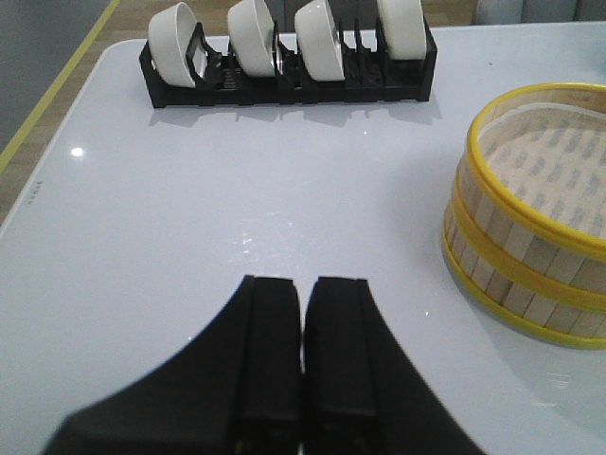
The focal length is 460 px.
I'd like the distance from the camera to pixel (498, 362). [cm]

39.5 cm

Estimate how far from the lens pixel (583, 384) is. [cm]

37.9 cm

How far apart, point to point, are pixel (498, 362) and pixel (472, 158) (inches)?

6.8 in

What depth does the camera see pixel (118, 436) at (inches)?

2.4 in

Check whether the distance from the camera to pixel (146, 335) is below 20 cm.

no

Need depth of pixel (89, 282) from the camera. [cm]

46.6 cm

